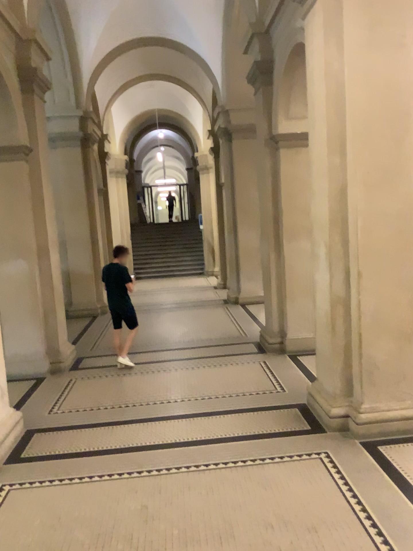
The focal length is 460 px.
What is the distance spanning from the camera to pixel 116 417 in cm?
482

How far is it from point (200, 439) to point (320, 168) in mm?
2794

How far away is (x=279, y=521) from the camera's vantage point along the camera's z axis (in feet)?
10.0

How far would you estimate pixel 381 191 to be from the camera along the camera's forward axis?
3.97 metres

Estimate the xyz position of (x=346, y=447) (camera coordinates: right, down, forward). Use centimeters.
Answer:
(121, 151, 396)

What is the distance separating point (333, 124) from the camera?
13.4ft

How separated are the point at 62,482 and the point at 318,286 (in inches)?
114

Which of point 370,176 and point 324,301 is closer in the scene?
point 370,176

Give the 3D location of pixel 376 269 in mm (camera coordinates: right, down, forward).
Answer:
(1507, -43, 4062)

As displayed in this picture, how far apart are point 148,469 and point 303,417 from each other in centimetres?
164

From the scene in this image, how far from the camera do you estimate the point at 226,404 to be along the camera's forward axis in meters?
4.93

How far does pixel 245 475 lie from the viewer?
3.62m

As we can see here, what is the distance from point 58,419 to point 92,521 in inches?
72.4

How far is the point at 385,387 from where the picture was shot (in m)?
4.15

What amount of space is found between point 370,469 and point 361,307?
54.3 inches

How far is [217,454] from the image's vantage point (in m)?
3.98

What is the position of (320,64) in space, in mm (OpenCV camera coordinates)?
(1015, -1876, 4086)

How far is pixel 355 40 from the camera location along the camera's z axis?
3.84 meters

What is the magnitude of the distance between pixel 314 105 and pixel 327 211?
38.7 inches
